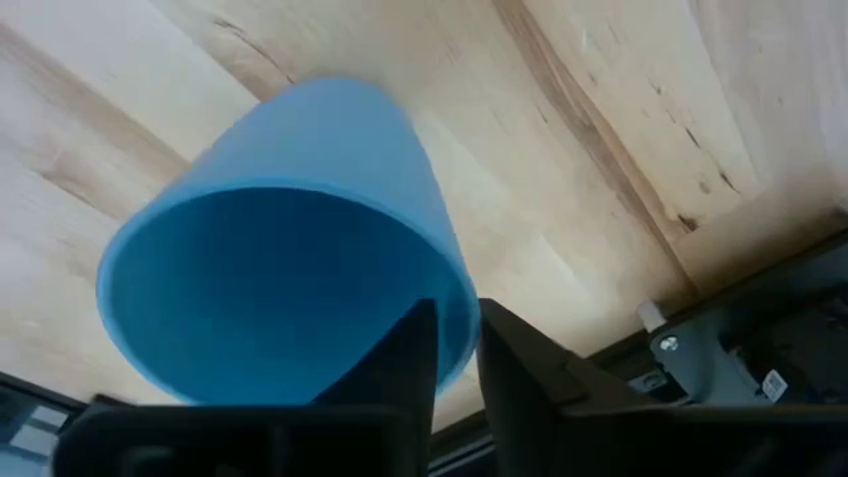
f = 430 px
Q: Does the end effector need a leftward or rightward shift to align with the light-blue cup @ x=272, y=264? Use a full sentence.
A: Relative to the end effector, the light-blue cup @ x=272, y=264 falls on the left.
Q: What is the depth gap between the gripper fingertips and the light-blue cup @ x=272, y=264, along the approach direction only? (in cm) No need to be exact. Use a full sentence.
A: The forward distance from the fingertips along the gripper's axis to the light-blue cup @ x=272, y=264 is 3 centimetres.
